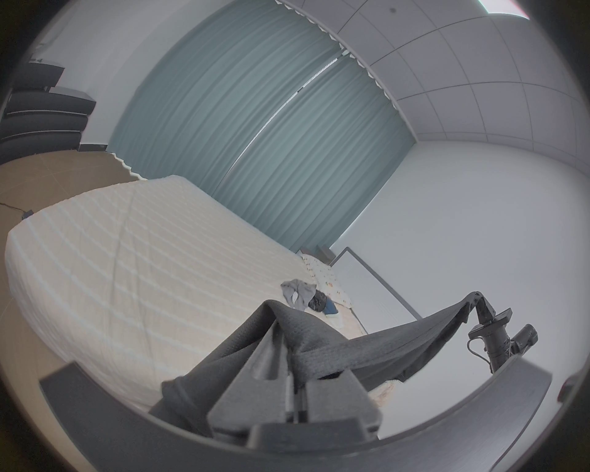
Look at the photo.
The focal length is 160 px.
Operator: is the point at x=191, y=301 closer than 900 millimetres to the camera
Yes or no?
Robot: yes
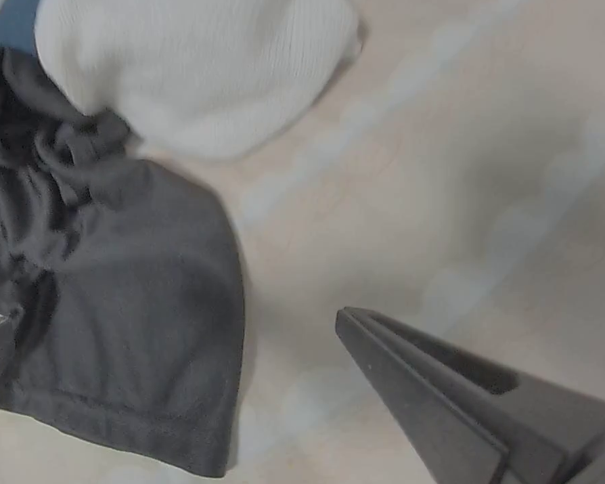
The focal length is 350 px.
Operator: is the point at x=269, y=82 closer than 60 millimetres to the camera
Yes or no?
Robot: no
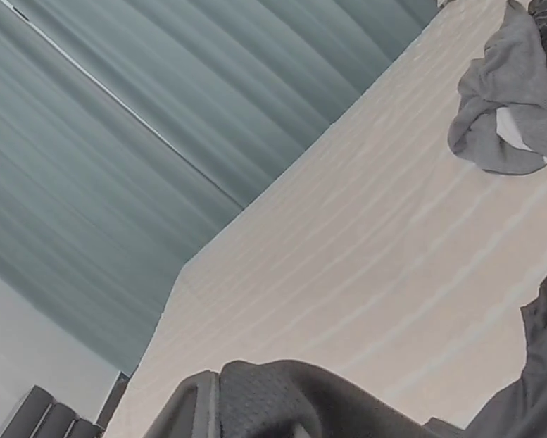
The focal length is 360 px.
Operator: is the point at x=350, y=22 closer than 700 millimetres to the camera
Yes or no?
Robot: no
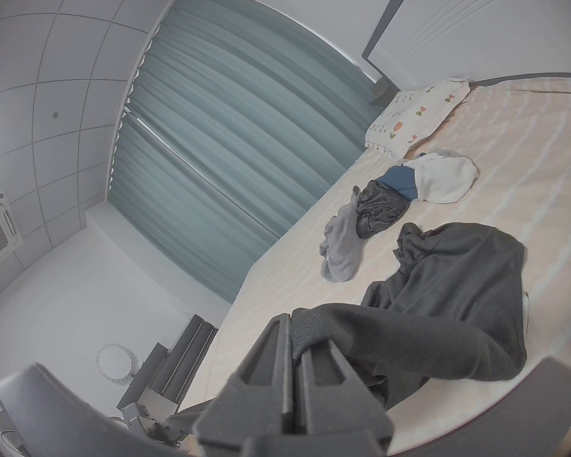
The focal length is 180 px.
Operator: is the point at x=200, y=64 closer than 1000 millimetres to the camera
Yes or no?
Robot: no
